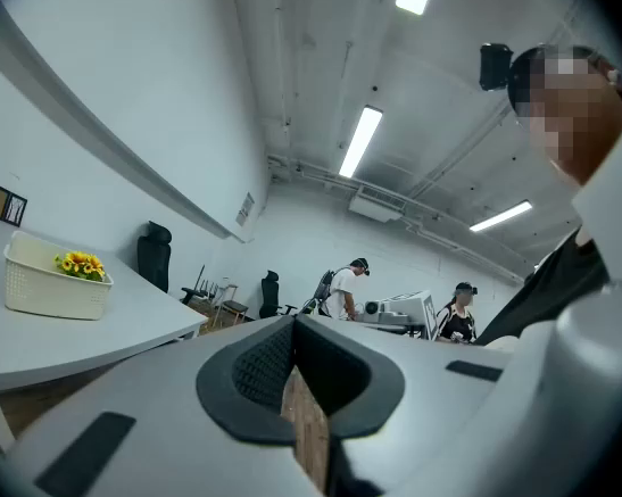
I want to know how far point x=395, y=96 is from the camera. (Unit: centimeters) 145.3 cm
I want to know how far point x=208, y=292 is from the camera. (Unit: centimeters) 213.4 cm
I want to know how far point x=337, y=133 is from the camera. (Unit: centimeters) 212.8 cm
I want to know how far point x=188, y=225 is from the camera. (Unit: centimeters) 161.8 cm
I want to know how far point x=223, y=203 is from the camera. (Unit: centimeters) 194.7 cm
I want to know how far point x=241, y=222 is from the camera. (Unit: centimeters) 266.4 cm
